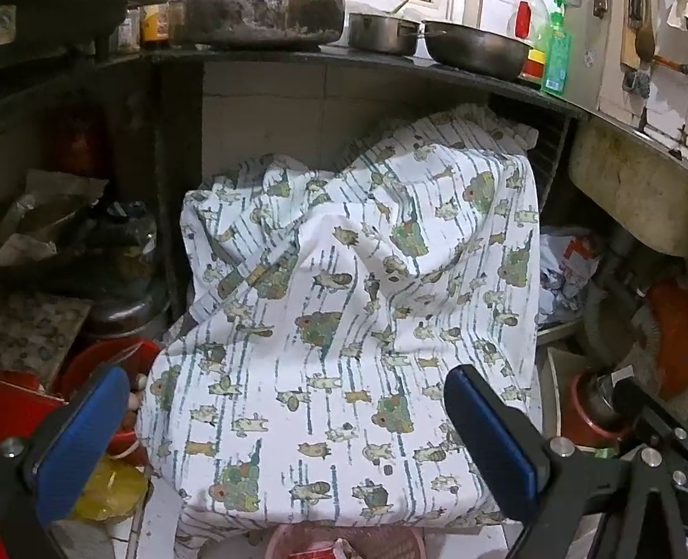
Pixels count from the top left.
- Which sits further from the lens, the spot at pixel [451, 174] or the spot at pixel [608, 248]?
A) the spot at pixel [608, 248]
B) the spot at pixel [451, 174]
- A
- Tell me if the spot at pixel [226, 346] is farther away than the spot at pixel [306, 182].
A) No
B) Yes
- A
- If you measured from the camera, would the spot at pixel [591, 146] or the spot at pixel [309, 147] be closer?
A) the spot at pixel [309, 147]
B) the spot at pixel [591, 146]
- B
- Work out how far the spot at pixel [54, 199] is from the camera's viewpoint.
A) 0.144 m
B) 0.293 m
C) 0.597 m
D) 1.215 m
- C
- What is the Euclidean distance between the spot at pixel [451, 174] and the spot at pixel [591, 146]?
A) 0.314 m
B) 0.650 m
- A
